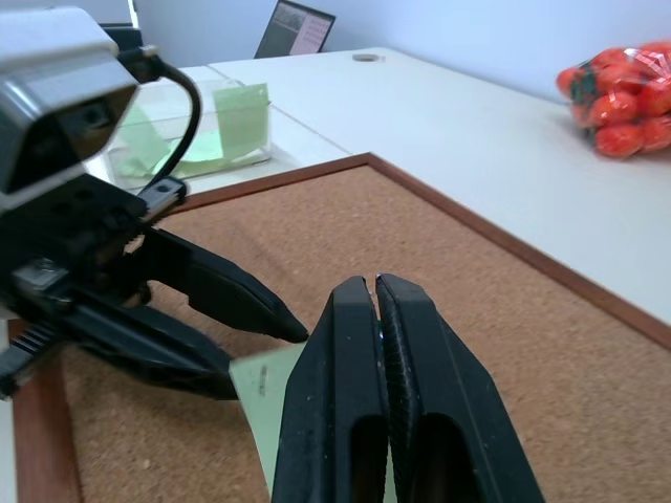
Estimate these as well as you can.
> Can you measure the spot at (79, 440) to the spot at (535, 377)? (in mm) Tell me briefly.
The spot at (79, 440) and the spot at (535, 377) are 194 millimetres apart.
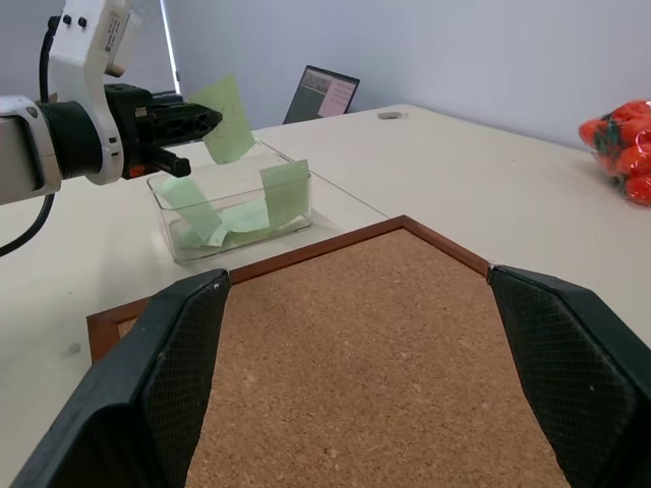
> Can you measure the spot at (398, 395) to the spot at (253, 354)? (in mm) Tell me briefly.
The spot at (398, 395) and the spot at (253, 354) are 89 millimetres apart.
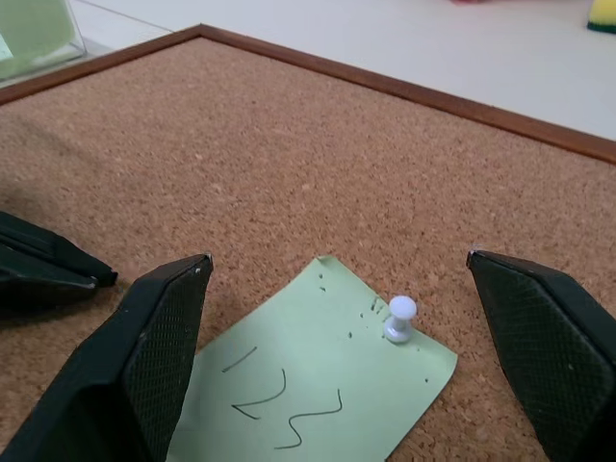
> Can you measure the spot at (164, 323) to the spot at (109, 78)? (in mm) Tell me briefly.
The spot at (164, 323) and the spot at (109, 78) are 216 millimetres apart.
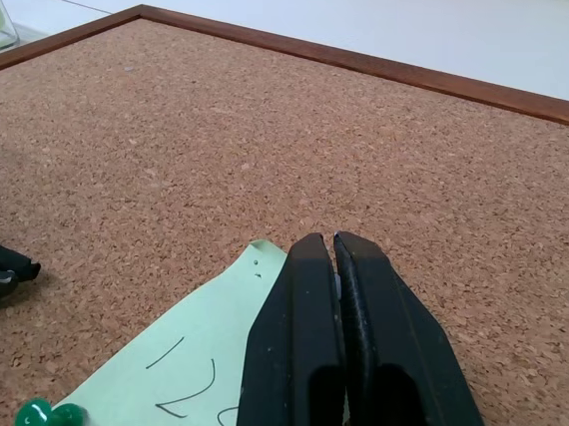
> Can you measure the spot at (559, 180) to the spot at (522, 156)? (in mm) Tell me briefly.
The spot at (559, 180) and the spot at (522, 156) are 16 millimetres apart.
